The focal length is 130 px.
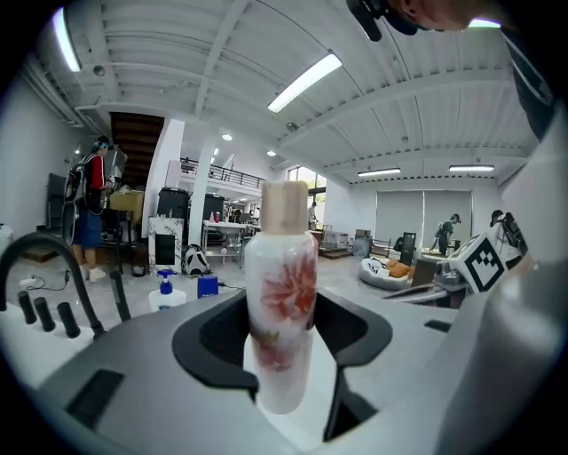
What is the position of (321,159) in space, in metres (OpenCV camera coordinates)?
(1.126, -1.927, 3.621)

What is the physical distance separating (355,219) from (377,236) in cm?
113.8

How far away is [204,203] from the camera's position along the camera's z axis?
7.536ft

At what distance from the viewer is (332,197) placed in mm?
5921

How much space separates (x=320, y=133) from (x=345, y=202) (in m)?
3.680

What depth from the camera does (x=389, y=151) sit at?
8.098ft

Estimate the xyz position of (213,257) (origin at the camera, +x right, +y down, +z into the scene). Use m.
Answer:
(-1.514, 0.700, 2.662)

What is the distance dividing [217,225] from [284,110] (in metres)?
2.308

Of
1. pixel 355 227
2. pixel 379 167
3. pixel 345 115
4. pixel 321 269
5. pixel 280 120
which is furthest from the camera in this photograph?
pixel 355 227

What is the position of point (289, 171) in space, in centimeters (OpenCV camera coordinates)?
(40.2, -340.6, 807.6)

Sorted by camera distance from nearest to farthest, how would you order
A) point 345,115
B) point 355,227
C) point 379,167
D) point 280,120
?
point 345,115 < point 280,120 < point 379,167 < point 355,227

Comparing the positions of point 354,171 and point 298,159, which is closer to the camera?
point 298,159

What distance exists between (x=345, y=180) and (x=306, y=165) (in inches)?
89.49

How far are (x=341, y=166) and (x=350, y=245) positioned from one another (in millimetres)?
3055

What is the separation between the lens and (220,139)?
18.503ft

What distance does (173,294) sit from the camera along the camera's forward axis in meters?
0.247

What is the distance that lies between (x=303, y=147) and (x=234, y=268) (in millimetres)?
3224

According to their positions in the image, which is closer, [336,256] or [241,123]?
[241,123]

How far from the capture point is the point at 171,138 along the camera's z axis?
6.698ft

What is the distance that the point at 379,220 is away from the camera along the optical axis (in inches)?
177.95

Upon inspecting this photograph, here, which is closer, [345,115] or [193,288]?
[193,288]

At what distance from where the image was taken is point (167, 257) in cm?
148.0

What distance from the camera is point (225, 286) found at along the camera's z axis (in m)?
1.619
